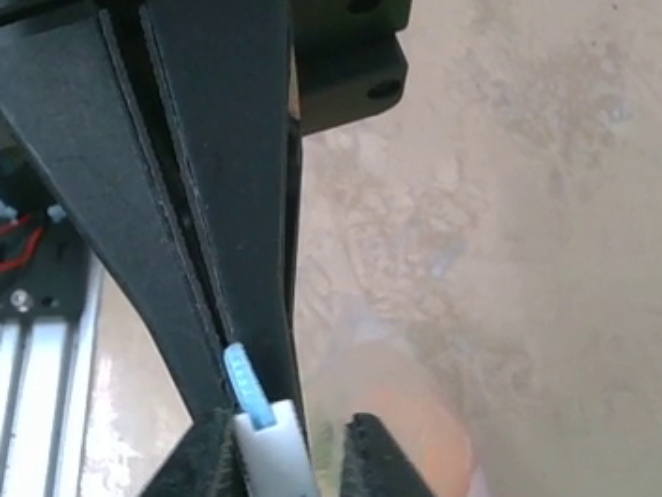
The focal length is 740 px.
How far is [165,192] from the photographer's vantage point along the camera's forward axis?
0.348ft

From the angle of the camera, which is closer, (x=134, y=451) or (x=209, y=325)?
(x=209, y=325)

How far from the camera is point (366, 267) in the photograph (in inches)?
18.43

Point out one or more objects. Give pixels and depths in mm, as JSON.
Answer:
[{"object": "small white slider", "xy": [270, 454], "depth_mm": 98}]

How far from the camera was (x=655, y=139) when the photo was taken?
51.2 cm

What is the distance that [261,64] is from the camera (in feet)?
0.35

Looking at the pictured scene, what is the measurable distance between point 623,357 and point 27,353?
354 mm

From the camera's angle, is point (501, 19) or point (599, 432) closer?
point (599, 432)

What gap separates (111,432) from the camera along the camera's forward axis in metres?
0.42

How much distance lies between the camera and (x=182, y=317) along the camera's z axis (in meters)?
0.11

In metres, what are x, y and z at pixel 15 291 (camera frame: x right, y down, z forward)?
(-0.194, 0.027, 0.444)

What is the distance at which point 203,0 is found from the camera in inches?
4.14

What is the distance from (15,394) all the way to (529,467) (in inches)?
11.61

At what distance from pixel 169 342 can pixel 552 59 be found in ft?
1.64

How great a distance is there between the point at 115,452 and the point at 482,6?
0.42 meters

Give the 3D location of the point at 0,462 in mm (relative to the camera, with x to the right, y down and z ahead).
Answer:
(-187, 121, 413)

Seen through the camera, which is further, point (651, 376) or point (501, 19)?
point (501, 19)

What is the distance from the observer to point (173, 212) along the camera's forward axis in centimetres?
10.6
